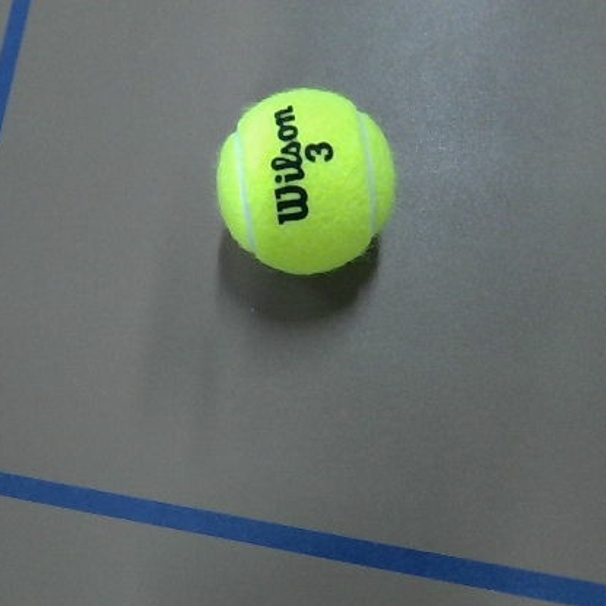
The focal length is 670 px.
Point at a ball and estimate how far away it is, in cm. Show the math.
Pixel: (305, 171)
Opposite edges: (253, 254), (356, 109)
Span in the image = √((356 - 253)² + (254 - 109)²) = 178 px
Physical span ≈ 6.3 cm
Depth = focal length × physical span / span in the image = 670 × 6.3 / 178 = 23.7 cm
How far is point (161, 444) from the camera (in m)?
0.291
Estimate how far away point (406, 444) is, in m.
0.275
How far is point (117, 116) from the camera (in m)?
0.314
